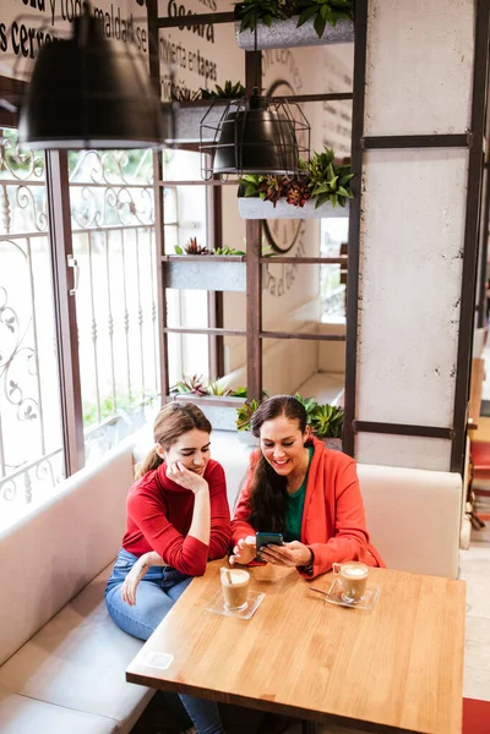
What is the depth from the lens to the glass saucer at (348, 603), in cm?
217.2
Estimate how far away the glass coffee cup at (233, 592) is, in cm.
210.0
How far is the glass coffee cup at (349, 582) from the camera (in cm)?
214.1
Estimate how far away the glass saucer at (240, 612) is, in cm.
213.9
